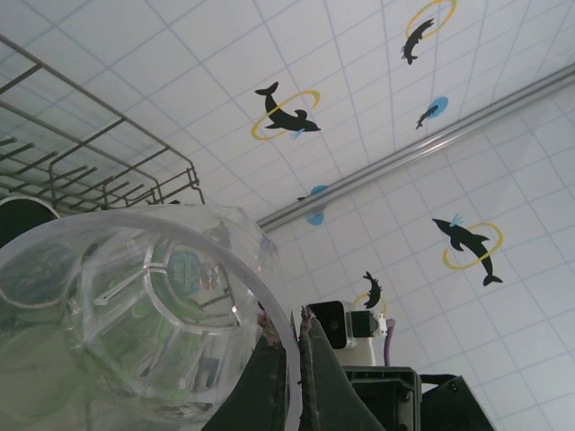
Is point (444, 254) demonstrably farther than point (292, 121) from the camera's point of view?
Yes

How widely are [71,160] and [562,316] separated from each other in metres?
0.912

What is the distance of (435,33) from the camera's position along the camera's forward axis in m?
0.535

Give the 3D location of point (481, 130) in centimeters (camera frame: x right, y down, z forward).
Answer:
(46.0, -20.4, 82.5)

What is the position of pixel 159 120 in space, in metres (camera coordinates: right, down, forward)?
(-0.176, -0.134, 0.487)

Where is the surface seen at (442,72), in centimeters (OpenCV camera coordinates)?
(28.1, -26.1, 62.9)

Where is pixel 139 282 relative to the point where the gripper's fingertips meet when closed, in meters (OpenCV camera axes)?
(-0.063, -0.005, 0.053)

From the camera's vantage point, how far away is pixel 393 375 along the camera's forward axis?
0.755 ft

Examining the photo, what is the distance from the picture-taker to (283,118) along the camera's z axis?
1.921 feet

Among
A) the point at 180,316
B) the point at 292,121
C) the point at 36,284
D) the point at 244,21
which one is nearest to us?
the point at 36,284

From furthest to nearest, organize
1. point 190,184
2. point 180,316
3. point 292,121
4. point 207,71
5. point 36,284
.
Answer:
point 292,121
point 190,184
point 207,71
point 180,316
point 36,284

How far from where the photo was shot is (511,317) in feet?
2.351

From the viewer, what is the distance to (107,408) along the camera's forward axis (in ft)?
0.376

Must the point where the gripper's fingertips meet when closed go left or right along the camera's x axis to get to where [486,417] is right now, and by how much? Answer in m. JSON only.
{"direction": "right", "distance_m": 0.156}

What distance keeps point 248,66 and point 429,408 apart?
1.416 feet

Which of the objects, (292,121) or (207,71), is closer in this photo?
(207,71)

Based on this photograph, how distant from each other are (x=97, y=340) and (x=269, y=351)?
0.083m

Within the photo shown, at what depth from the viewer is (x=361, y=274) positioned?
0.834m

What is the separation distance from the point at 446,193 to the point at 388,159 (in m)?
0.155

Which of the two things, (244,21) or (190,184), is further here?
(190,184)

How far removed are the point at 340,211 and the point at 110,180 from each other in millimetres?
538

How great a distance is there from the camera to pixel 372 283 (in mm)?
821

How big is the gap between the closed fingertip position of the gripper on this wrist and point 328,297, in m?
0.772

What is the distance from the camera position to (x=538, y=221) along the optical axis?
74.3 centimetres

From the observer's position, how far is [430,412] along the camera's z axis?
0.962 feet

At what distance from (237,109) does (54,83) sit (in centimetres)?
23.3

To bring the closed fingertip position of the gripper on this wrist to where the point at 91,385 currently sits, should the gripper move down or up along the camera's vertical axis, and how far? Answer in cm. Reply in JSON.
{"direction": "down", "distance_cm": 2.3}
